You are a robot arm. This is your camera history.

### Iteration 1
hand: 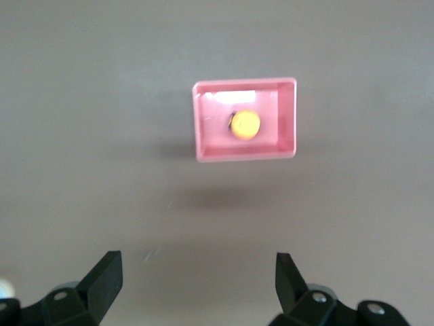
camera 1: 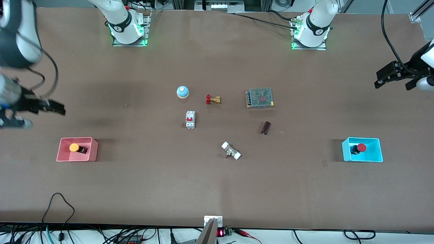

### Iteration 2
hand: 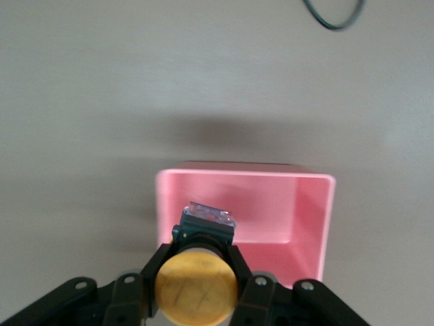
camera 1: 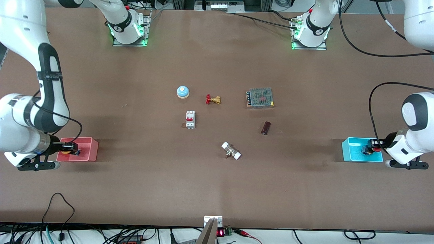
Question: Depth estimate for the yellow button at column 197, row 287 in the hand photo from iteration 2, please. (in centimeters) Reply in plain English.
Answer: Close to 11.9 cm.

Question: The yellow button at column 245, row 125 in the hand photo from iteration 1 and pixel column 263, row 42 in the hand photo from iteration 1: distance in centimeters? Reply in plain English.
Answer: Somewhere around 15.8 cm.

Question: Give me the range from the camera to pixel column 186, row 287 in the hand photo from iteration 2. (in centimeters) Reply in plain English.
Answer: It's roughly 12.0 cm from the lens.

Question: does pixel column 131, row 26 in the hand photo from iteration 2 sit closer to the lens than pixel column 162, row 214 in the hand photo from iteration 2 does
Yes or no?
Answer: No.

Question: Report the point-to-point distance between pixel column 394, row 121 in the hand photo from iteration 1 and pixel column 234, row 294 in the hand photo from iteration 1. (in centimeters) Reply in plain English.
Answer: It's about 42.5 cm.

